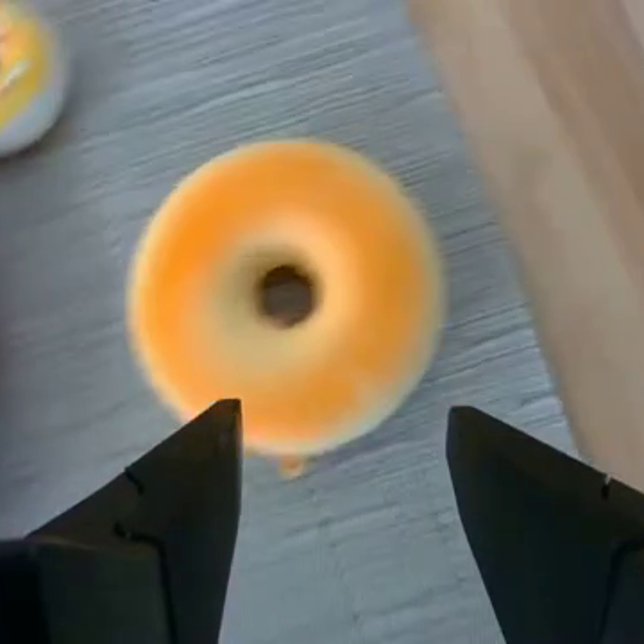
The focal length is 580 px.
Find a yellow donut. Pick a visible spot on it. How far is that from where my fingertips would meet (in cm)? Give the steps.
Where the fingertips would meet: at (353, 432), depth ≈ 11.0 cm
Yellow donut: at (288, 206), depth ≈ 15.4 cm
Forward = object depth - fingertip depth = 15.4 - 11.0 = 4.4 cm
Right of the fingertips ≈ -1.3 cm
Down from the fingertips ≈ -5.2 cm
Distance = √(forward² + right² + down²) = √(4.4² + (-1.3)² + (-5.2)²) = 6.9 cm
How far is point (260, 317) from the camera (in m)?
0.16
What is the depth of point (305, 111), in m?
0.19
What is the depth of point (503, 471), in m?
0.08
